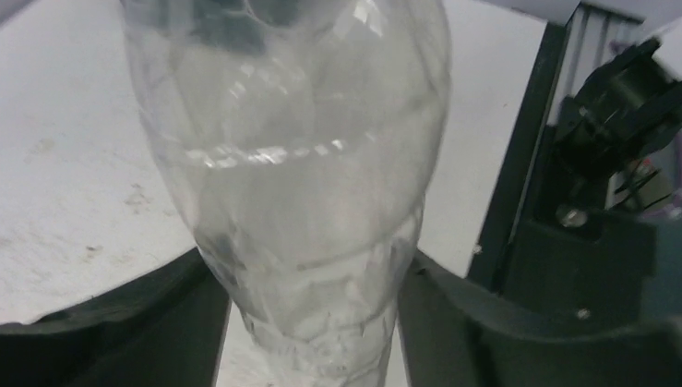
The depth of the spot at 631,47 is 362 millimeters.
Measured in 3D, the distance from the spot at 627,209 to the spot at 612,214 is 23 millimeters.
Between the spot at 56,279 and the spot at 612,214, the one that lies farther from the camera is the spot at 612,214.
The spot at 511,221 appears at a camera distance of 442 millimeters.
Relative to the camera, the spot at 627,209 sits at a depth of 455 millimeters.
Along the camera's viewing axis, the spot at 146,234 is 405 millimeters out.
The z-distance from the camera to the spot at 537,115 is 519 millimeters.
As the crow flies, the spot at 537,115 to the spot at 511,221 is 163 millimeters.
